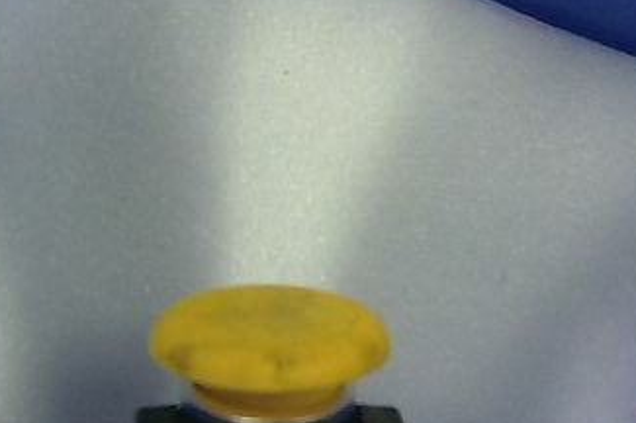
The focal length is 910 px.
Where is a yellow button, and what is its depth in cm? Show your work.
Pixel: (267, 351)
Opposite edges: (151, 352), (388, 352)
Apparent size = 388 − 151 = 237 px
Real size ≈ 3.9 cm
Depth = focal length × real size / apparent size = 910 × 3.9 / 237 = 15.0 cm
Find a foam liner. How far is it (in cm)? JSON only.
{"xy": [184, 94], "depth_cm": 19.1}
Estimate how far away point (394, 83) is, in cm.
19.1
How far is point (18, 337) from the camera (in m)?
0.198
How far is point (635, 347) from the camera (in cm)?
19.8
